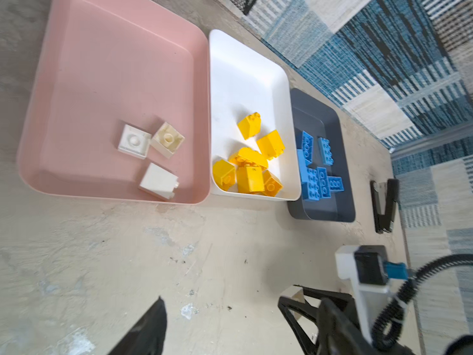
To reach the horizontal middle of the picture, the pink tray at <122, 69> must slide right.
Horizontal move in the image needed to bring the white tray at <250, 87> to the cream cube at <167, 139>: left.
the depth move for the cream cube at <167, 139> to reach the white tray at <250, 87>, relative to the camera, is farther
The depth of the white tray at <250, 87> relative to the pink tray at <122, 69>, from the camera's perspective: farther.
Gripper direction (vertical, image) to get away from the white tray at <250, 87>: down.
